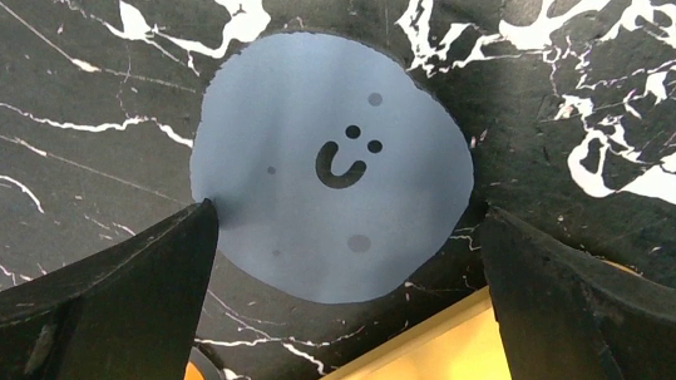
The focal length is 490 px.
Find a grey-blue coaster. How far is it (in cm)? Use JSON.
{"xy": [334, 169], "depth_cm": 14.4}
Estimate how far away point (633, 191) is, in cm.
14.5
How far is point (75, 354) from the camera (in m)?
0.08
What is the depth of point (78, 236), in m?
0.16
